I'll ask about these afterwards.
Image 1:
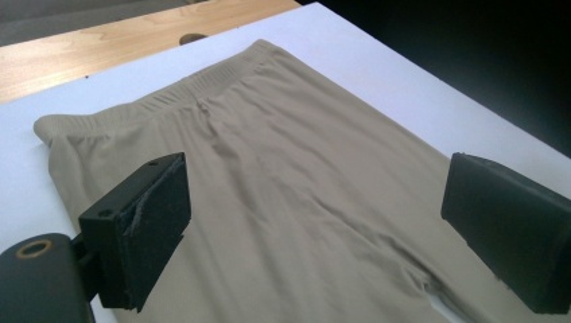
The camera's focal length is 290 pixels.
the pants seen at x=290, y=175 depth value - 267 millimeters.
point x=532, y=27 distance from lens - 455 millimeters.
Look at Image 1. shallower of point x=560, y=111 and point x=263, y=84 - Point x=263, y=84.
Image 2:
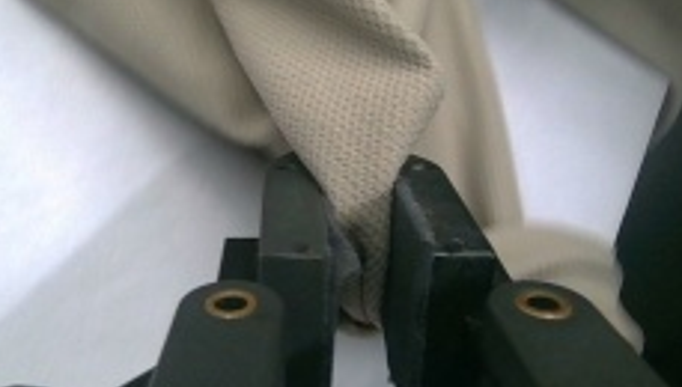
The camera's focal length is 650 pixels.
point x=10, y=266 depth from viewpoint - 106 millimeters.
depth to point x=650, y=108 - 199 millimeters.
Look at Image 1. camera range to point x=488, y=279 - 256 millimeters.
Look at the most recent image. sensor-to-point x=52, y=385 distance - 100 millimeters.
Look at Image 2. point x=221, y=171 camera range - 126 millimeters.
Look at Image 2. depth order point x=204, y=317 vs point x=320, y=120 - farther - Point x=320, y=120.
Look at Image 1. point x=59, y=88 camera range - 257 millimeters.
